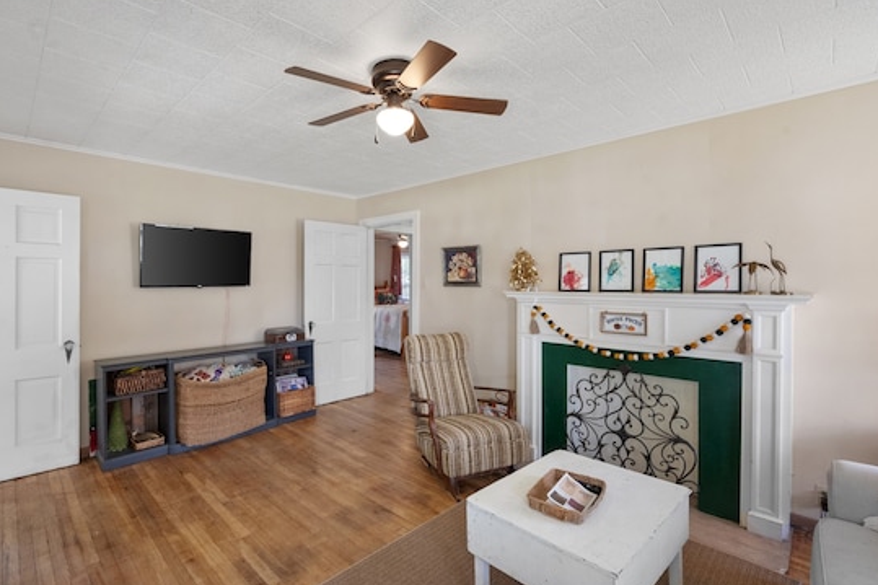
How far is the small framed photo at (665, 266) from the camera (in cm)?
288.5
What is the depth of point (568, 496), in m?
1.815
